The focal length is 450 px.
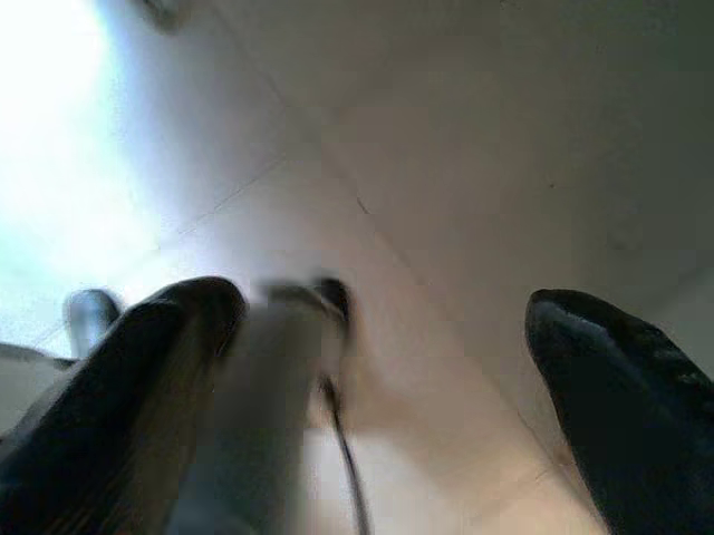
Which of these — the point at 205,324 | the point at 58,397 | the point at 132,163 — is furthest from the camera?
the point at 132,163

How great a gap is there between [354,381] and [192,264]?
27.9 centimetres

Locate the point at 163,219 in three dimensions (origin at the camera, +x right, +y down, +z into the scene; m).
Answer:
(-0.268, -0.060, 0.622)

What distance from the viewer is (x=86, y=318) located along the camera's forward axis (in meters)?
0.625

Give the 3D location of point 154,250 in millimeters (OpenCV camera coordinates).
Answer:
(-282, -17, 625)

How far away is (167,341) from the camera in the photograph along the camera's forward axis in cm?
6.8

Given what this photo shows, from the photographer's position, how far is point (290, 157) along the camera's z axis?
2.015ft

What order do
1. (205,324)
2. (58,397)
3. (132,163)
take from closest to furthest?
1. (58,397)
2. (205,324)
3. (132,163)

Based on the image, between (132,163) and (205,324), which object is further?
(132,163)

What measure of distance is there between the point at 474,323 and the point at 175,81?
0.527 meters

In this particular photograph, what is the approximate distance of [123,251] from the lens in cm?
62.6

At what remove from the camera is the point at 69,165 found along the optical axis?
0.622 metres

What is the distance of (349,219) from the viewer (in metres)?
0.620

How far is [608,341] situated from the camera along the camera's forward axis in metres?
0.071

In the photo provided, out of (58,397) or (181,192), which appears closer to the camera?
(58,397)

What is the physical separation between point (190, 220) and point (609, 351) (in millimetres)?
618

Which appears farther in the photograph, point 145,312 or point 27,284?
point 27,284

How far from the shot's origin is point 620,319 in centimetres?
7.5

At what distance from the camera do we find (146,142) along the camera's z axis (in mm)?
616

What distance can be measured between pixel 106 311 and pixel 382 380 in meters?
0.394

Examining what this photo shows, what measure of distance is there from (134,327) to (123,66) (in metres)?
0.668

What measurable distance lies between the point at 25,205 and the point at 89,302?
164 millimetres

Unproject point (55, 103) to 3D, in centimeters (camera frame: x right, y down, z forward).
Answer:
(-41.5, -21.9, 61.6)
